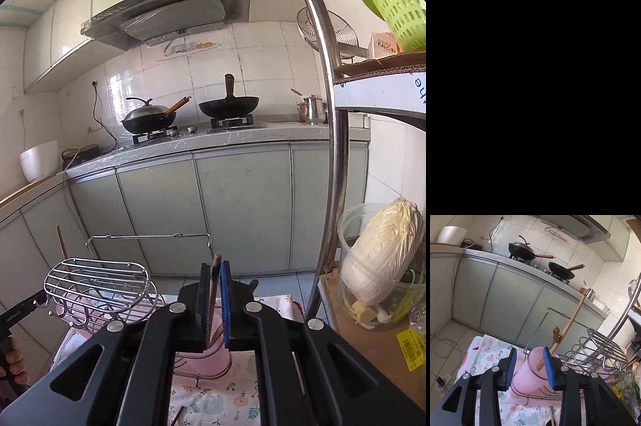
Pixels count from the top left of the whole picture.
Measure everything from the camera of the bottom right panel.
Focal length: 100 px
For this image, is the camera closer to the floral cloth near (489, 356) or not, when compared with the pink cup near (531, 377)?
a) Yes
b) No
b
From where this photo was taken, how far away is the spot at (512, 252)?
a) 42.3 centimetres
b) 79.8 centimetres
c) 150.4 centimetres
b
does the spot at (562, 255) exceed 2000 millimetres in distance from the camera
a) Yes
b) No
b
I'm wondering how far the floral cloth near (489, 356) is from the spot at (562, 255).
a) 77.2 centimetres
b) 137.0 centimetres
b
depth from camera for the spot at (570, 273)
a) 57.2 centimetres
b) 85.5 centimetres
b
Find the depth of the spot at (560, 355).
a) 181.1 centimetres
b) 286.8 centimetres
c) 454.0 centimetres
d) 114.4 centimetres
d
